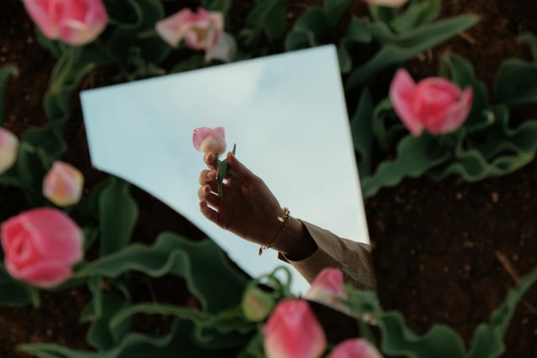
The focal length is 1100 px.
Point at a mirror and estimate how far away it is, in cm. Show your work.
Position in the image: (260, 128)
Endpoints: (84, 116), (353, 161)
Size in the image = √((353 − 84)² + (161 − 116)²) = 273 px
Physical size ≈ 24.1 cm
Depth = focal length × physical size ÷ size in the image = 1100 × 24.1 ÷ 273 = 97.1 cm
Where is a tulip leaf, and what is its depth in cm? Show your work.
Position in the image: (177, 265)
Endpoints: (83, 267), (246, 280)
Size in the image = √((246 − 83)² + (280 − 267)²) = 164 px
Physical size ≈ 13.4 cm
Depth = focal length × physical size ÷ size in the image = 1100 × 13.4 ÷ 164 = 89.9 cm
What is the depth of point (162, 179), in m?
0.98
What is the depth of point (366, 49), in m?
0.97
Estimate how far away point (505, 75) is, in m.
0.94
